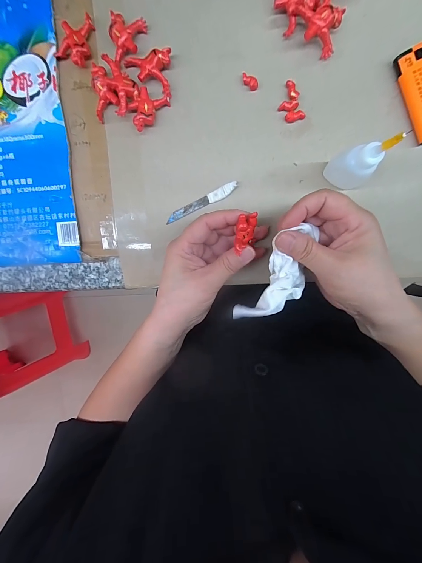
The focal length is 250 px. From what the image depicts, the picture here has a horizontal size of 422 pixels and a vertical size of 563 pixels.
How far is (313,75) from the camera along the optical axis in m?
0.235

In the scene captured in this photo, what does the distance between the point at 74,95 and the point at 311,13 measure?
0.238m

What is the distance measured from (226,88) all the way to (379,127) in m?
0.155

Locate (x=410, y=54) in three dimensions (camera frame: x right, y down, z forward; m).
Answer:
(0.177, -0.200, 0.217)

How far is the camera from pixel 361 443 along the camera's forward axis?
0.150 m

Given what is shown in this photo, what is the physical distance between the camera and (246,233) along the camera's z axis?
215mm

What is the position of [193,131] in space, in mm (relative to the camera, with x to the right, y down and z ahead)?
(-18, -152, 249)

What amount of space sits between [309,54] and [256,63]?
5.1 centimetres

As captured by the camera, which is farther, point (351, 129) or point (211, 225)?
point (351, 129)

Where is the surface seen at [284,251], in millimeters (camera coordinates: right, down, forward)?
(60, -25, 200)

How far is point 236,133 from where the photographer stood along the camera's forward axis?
24.6cm

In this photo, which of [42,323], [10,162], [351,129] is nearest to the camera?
[351,129]

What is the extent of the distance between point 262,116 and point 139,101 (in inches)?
4.80

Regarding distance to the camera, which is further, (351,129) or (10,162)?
(10,162)

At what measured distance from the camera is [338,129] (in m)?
0.242

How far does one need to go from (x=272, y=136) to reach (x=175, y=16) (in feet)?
0.481

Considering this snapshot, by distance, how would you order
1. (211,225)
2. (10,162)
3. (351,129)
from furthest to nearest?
1. (10,162)
2. (351,129)
3. (211,225)

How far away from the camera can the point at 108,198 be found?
0.267 m

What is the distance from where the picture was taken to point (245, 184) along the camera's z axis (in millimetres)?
250

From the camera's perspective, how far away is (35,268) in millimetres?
291

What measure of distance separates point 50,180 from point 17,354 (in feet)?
4.193

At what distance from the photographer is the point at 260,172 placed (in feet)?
0.820
